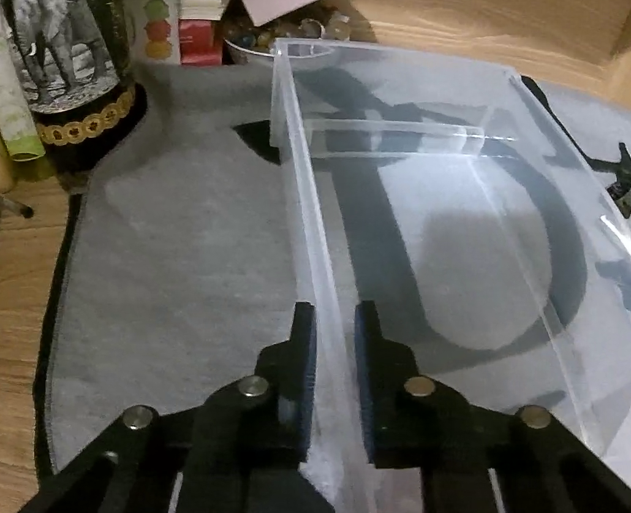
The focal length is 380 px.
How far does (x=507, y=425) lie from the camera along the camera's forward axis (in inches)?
2.68

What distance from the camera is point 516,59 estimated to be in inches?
14.59

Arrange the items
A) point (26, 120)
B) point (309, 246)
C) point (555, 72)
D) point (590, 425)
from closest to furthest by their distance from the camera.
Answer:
1. point (309, 246)
2. point (590, 425)
3. point (26, 120)
4. point (555, 72)

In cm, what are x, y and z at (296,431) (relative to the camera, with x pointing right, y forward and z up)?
(-0.4, 7.0, -3.5)

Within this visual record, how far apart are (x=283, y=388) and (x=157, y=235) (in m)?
0.14

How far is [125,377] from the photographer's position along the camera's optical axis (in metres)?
0.15

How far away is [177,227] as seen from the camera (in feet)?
0.65

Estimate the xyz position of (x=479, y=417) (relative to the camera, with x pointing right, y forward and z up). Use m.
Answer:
(0.034, 0.070, -0.035)

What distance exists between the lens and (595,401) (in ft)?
0.53

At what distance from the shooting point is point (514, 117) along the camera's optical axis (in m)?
0.22

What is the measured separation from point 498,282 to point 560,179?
0.07m

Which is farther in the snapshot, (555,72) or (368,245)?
(555,72)

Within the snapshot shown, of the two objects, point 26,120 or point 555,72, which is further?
point 555,72

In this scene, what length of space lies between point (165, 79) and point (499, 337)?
26.5cm

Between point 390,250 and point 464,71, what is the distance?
12.7 cm

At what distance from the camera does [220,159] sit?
22.5 cm

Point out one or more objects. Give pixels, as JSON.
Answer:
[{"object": "bin", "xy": [550, 216]}]

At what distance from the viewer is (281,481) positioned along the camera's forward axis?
5.33 inches
